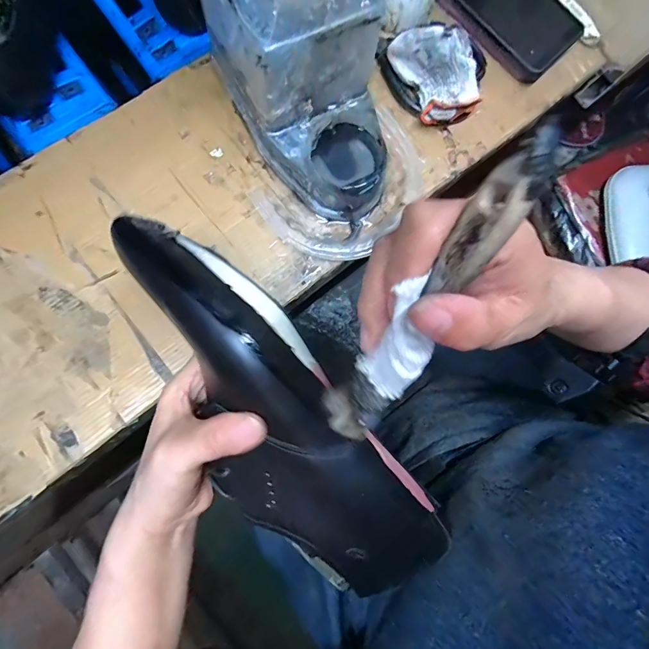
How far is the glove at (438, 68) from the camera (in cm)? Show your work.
Edge pixels: (378, 63), (485, 63)
Actual size across the line of sight ≈ 9.8 cm
Size in pixels = 485 − 378 = 107 px
Focal length ≈ 370 px
Distance from the camera = focal length × actual size / size in pixels = 370 × 9.8 / 107 = 33.9 cm
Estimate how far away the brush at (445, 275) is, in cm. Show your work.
Edge pixels: (556, 117), (339, 434)
Actual size across the line of sight ≈ 15.9 cm
Size in pixels = √((556 − 339)² + (434 − 117)²) = 384 px
Distance from the camera = focal length × actual size / size in pixels = 370 × 15.9 / 384 = 15.3 cm
